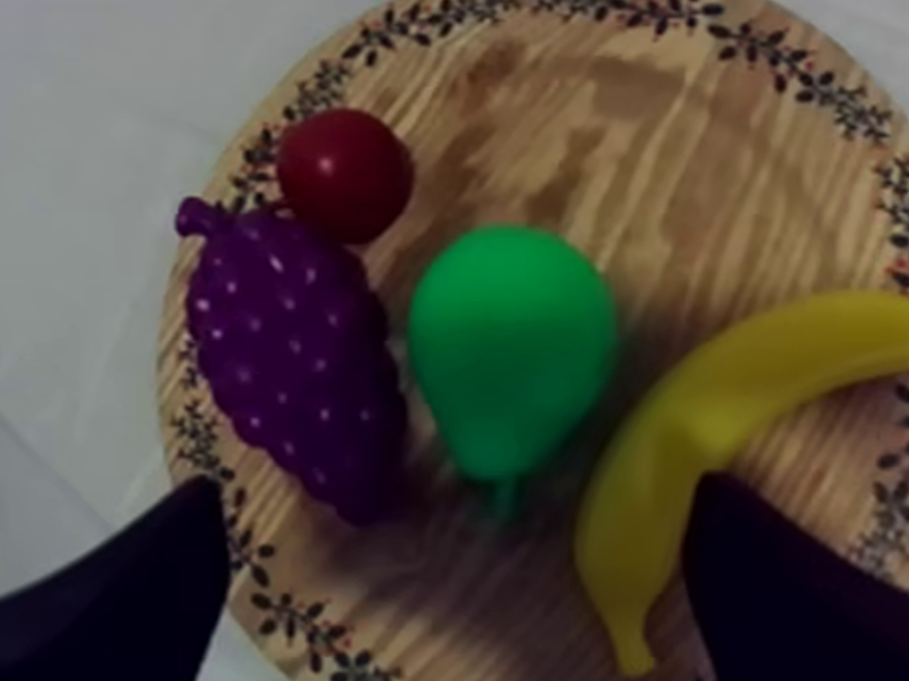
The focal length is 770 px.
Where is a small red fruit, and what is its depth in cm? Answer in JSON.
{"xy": [343, 175], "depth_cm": 27.2}
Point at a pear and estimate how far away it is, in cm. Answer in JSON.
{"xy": [513, 347], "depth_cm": 23.4}
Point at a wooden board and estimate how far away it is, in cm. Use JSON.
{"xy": [729, 157], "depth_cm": 27.5}
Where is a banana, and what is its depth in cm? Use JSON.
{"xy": [729, 426], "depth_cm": 23.3}
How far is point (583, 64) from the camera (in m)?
0.29
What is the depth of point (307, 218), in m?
0.28
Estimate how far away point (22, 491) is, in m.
0.32
